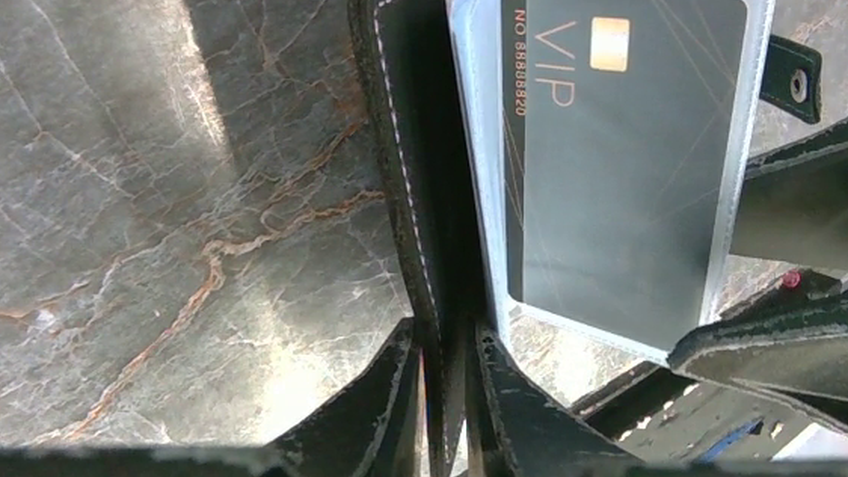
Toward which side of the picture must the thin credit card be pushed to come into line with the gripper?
left
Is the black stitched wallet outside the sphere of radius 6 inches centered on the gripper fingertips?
no
